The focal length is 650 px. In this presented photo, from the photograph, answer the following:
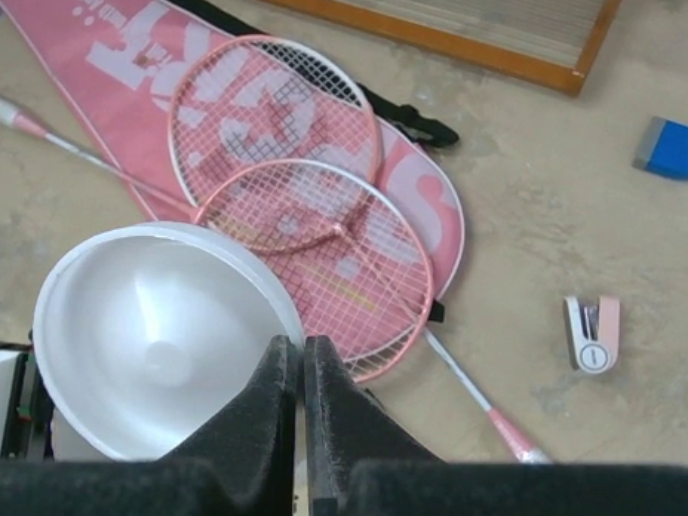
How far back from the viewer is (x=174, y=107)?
2.189 feet

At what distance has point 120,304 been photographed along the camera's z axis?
154 mm

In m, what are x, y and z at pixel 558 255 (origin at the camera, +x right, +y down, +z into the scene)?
(0.186, -0.002, 0.572)

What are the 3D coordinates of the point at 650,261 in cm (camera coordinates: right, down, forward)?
(25.8, 0.4, 55.7)

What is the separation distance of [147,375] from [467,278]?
1.486 feet

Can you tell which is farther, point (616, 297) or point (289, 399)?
point (616, 297)

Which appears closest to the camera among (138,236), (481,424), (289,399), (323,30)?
(289,399)

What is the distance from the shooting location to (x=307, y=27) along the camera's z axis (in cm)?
68.4

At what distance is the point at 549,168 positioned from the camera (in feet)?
1.954

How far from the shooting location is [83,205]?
0.675 metres

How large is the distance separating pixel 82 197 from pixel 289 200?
23.8 cm

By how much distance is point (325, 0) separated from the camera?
0.665 meters

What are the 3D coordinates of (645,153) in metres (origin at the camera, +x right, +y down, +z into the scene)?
(0.258, -0.089, 0.567)

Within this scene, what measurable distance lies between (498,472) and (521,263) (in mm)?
561

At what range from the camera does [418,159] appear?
0.599 metres

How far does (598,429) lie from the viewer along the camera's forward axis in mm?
527

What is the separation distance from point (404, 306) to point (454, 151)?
160 millimetres

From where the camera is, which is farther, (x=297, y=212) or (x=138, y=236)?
(x=297, y=212)

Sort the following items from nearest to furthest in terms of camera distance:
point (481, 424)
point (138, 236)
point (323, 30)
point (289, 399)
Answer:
1. point (289, 399)
2. point (138, 236)
3. point (481, 424)
4. point (323, 30)

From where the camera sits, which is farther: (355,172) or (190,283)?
(355,172)

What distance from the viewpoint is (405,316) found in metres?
0.560

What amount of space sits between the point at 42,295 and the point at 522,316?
474mm

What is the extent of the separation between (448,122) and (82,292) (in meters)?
0.520
